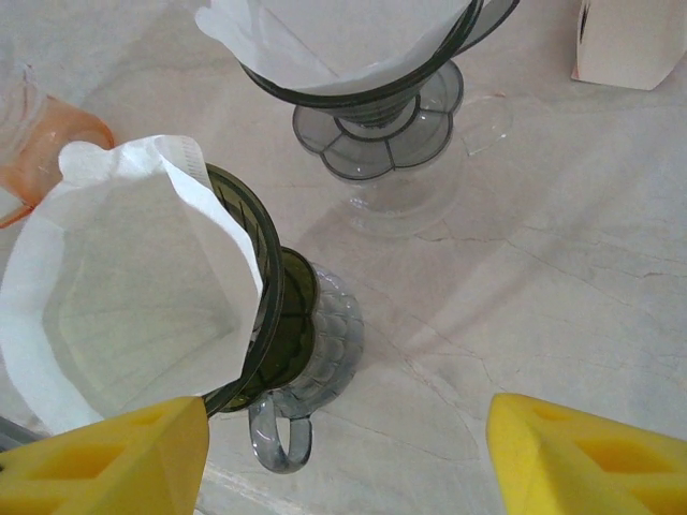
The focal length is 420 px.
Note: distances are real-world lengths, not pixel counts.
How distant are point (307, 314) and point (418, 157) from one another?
10.1 centimetres

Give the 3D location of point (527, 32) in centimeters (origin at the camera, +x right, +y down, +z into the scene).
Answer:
(15.5, -18.5, 34.2)

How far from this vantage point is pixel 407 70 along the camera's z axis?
15.1cm

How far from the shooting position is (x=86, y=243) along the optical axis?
17.1 centimetres

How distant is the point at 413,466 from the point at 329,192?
20.9cm

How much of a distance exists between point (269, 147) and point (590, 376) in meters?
0.297

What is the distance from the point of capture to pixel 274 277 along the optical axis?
0.146 metres

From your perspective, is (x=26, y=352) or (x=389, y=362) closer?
(x=26, y=352)

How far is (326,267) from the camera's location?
0.326 metres

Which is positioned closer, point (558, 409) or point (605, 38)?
point (558, 409)

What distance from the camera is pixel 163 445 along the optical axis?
7.3 centimetres

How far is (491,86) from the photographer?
336 mm

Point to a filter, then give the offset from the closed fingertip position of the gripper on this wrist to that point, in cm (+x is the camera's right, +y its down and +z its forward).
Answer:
(130, 279), offset (-9.3, -2.6, 9.3)

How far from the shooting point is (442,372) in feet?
0.941

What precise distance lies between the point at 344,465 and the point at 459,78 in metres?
0.252

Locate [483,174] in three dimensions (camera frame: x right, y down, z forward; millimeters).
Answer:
(110, -64, 318)

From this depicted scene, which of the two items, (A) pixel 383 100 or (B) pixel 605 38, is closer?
(A) pixel 383 100

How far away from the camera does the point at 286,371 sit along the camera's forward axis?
0.209m
